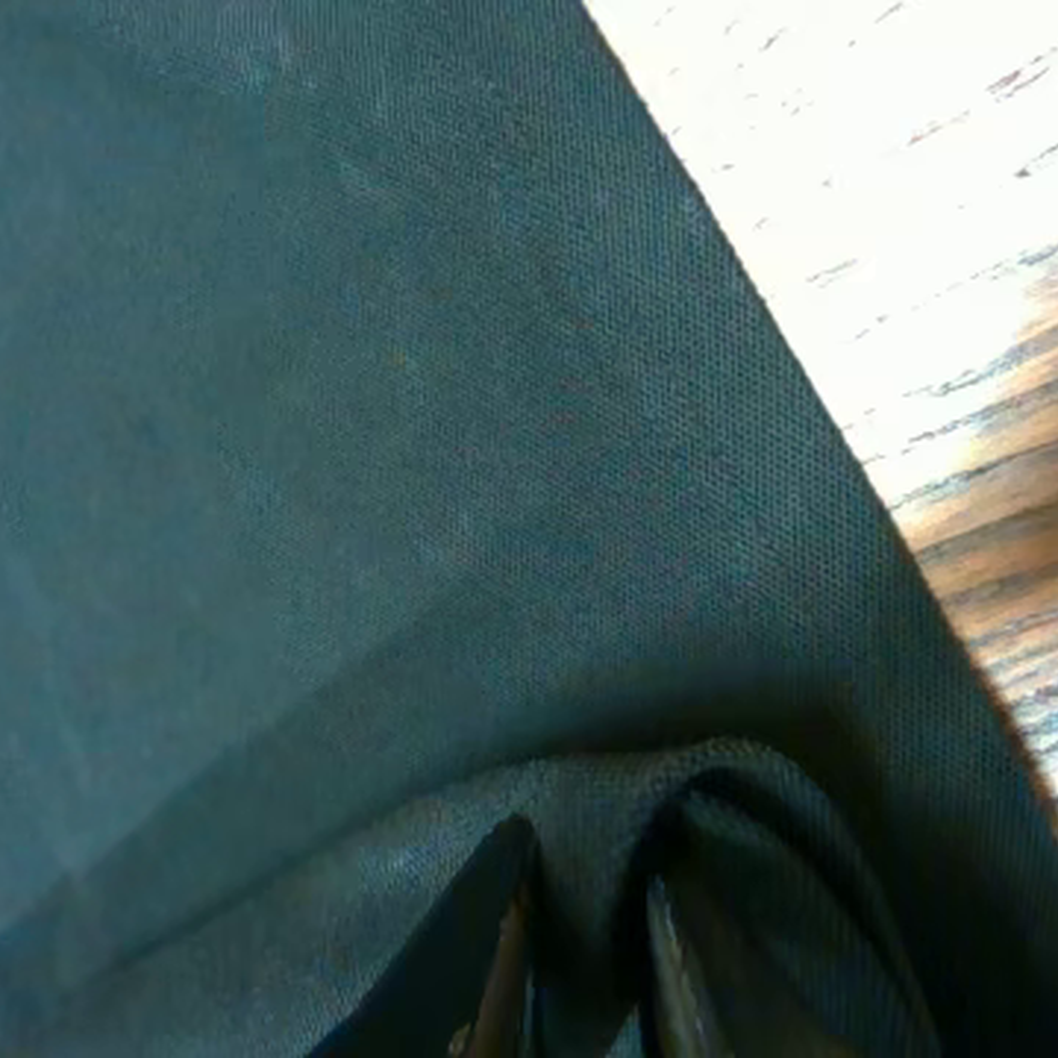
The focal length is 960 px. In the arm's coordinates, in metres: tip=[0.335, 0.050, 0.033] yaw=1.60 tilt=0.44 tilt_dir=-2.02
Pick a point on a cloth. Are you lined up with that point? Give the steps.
Cloth: pixel (271, 518)
Going straight down, the gripper lands at: (687, 734)
Offset right in the image ≈ -0.073 m
Offset up in the image ≈ 0.020 m
Image right, in the arm's axes = (cos(yaw), sin(yaw)) = (cos(1.60), sin(1.60)) = (-0.029, 1.000)
Image up, in the arm's axes = (-sin(yaw), cos(yaw)) = (-1.000, -0.029)
Move = offset right * image right + offset up * image up = -0.073 * (-0.029, 1.000) + 0.020 * (-1.000, -0.029) = (-0.018, -0.074) m
Goal = tip + move = (0.335, 0.050) + (-0.018, -0.074) = (0.317, -0.024) m
Distance to move = sqrt((-0.018)^2 + (-0.074)^2) = 0.076 m
Lined up (within 0.02 m)? 0.076 >= 0.02, so no
